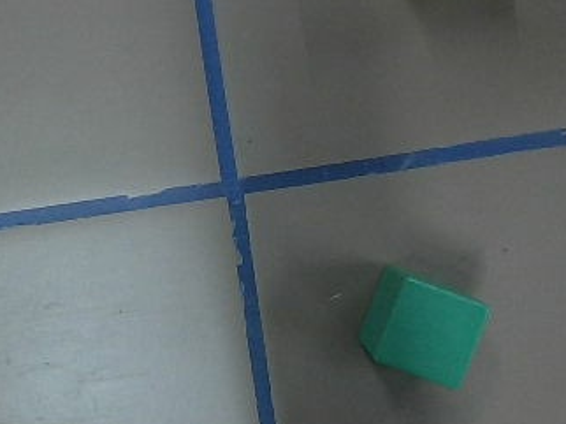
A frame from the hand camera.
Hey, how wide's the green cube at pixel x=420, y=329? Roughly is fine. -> 6 centimeters.
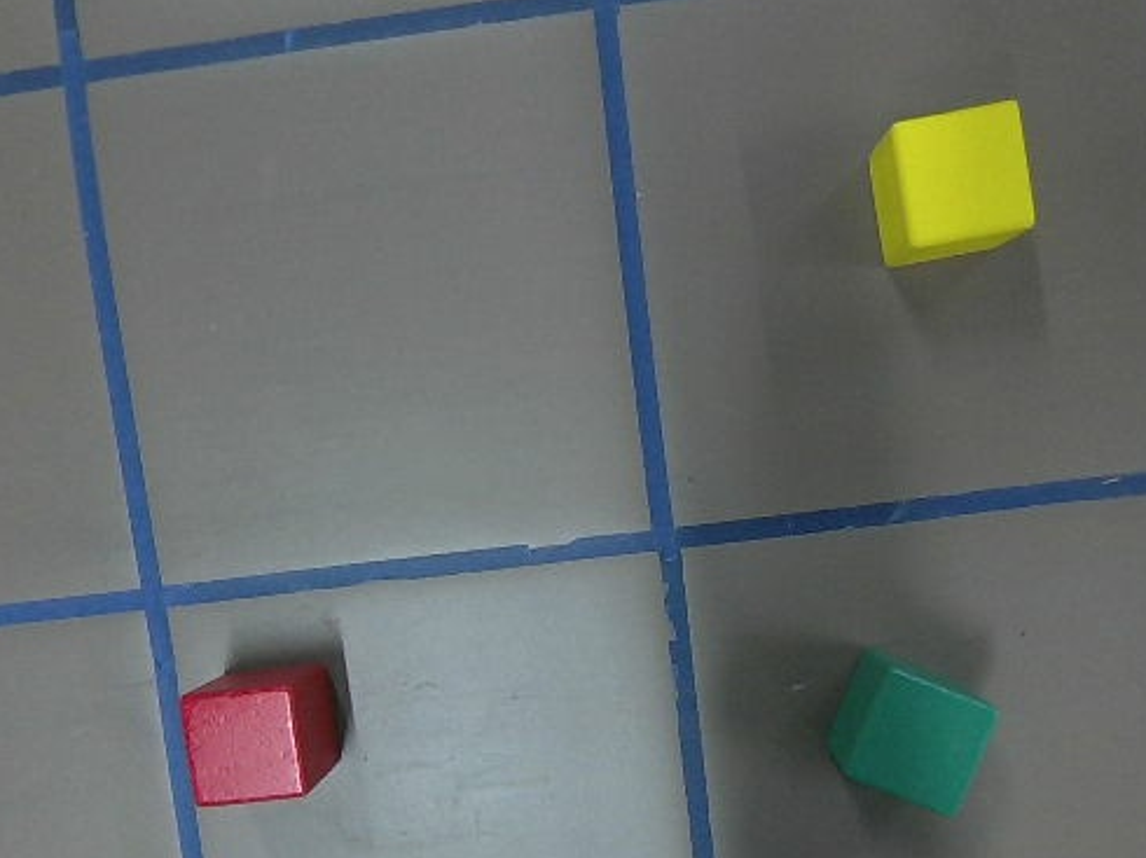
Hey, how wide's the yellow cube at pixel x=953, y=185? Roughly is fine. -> 6 centimeters.
